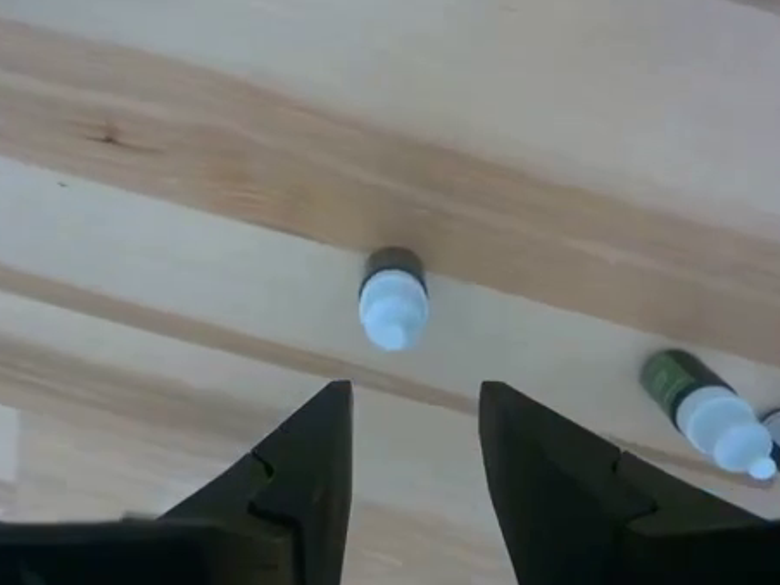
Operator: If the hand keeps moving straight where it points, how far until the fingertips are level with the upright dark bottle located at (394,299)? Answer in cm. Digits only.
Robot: 4
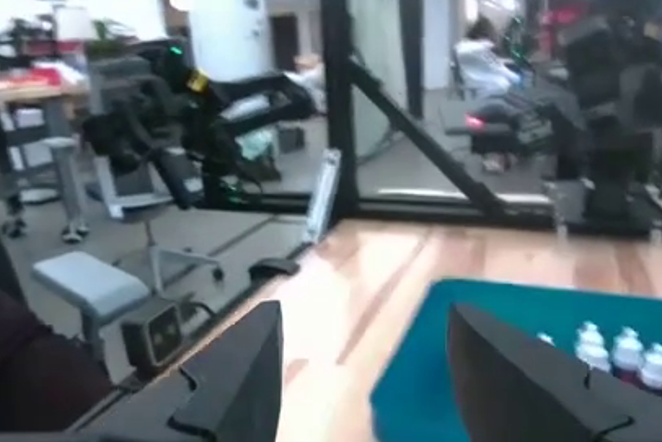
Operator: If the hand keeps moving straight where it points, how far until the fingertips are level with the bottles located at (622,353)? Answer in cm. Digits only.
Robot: 22
